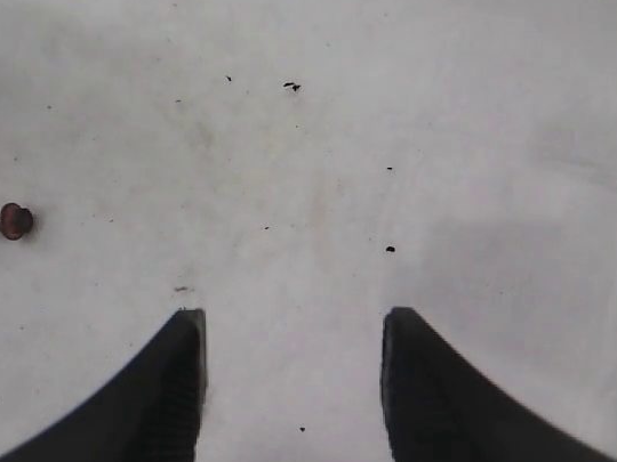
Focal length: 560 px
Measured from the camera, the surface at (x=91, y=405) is 81 mm away.
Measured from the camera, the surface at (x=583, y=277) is 288 mm away.
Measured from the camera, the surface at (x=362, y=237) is 298 mm away.
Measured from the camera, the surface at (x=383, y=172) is 304 mm away.
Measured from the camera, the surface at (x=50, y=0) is 337 mm away.
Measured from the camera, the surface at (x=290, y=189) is 306 mm away.
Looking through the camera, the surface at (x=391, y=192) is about 302 mm away.
